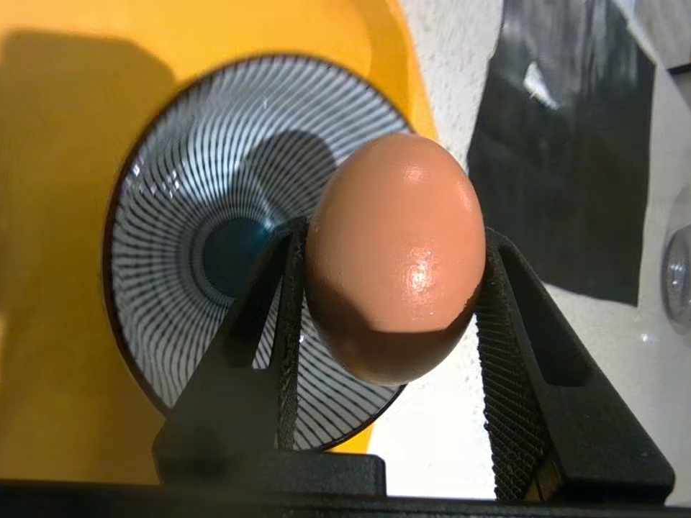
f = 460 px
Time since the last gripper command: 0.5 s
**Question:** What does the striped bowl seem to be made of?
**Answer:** It seems to be made of glazed ceramic.

**Question:** i need the depth for the light-brown egg at (395,260)
Give it in inches. Reply in plain English.
**Answer:** It's about 3.9 inches away.

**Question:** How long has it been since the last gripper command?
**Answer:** 0.5 s

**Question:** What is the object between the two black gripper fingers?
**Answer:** It is a brown egg.

**Question:** What's the depth to the blue-and-white striped bowl at (199,238), in inches? Reply in plain English.
**Answer:** Maybe 6.4 inches.

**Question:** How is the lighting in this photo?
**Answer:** Bright, with strong shadows

